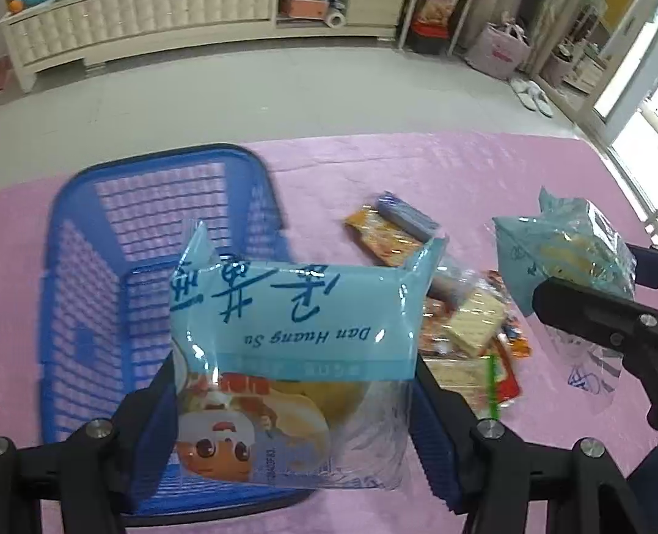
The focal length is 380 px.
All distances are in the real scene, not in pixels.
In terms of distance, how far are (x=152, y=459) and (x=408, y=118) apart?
1.332 metres

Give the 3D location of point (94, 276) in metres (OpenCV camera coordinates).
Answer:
(-0.194, 0.009, 0.268)

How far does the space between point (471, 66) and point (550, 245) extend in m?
1.871

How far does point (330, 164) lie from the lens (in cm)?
43.8

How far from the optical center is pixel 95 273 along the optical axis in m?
0.271

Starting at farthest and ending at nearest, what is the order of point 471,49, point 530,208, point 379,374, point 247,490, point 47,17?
1. point 471,49
2. point 47,17
3. point 530,208
4. point 247,490
5. point 379,374

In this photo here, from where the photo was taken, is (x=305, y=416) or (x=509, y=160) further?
(x=509, y=160)

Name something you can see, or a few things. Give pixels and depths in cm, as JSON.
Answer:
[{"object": "blue basket", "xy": [140, 273], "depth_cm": 32.5}, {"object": "light-blue pastry bag", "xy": [299, 334], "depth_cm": 9.0}]

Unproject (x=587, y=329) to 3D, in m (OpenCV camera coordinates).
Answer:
(0.095, 0.023, 0.112)

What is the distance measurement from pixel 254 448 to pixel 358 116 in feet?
4.031

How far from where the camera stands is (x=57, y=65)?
3.326 feet

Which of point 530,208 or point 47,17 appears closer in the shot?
point 530,208

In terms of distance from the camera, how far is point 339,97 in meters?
1.220

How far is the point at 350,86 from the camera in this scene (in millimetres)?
1269

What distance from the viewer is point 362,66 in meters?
1.360

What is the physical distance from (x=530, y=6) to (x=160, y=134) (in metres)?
1.876

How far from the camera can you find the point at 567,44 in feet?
5.579

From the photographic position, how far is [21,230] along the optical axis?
31.9 cm
